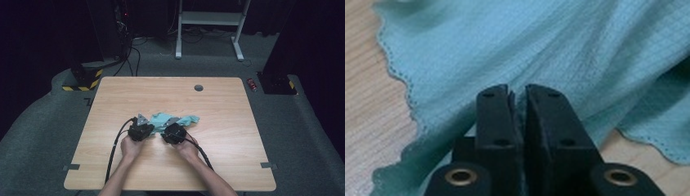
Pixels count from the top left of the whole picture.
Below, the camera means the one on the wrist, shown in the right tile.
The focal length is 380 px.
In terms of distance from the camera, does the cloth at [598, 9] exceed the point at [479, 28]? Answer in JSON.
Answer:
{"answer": false}
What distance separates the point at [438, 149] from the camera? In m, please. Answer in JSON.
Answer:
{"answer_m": 0.101}
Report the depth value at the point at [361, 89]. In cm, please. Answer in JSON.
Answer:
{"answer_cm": 12.7}
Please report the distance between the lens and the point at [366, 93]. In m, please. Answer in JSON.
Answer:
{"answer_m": 0.126}
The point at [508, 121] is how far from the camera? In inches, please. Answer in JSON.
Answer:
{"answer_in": 3.3}
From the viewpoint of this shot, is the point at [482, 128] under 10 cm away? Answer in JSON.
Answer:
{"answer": true}
